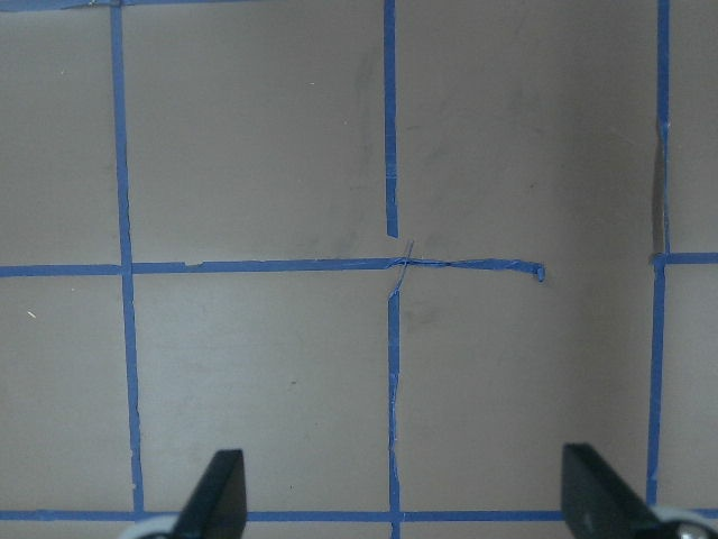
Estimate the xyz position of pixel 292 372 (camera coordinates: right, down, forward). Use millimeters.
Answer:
(-63, 93, 481)

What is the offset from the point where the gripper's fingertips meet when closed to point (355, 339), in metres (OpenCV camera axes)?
(-0.017, 0.005, 0.317)

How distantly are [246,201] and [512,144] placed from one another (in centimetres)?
24.2

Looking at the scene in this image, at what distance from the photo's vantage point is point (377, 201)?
1.532ft

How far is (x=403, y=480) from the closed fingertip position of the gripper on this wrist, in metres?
0.353

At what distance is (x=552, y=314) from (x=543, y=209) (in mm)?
95

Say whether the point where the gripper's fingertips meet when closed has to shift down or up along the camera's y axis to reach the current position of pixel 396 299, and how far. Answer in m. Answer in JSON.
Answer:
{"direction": "up", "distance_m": 0.033}

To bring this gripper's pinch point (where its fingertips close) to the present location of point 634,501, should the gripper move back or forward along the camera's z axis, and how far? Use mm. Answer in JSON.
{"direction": "back", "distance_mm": 47}

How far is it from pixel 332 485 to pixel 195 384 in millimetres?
159

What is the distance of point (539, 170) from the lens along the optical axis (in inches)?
18.12

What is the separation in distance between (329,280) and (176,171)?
16.9 centimetres

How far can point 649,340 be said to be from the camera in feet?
1.537

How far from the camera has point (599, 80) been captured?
452 mm

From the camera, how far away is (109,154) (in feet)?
1.545

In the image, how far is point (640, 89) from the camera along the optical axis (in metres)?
0.452

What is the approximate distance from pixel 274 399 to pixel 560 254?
29.2 centimetres

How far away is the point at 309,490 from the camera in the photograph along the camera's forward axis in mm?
489

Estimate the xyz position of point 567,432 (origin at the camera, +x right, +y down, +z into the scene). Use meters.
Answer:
(0.189, 0.148, 0.477)

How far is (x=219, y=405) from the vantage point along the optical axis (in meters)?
0.486

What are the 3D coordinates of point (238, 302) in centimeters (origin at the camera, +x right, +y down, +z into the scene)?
(-11.2, 2.9, 47.8)

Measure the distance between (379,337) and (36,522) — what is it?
0.379 m

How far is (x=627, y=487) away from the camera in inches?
4.72
